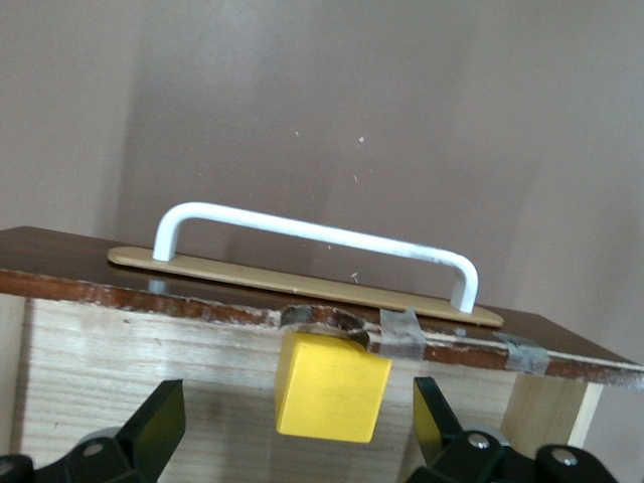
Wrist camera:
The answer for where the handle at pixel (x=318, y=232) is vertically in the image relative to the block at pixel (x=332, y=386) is up.
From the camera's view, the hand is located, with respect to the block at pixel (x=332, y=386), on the left.
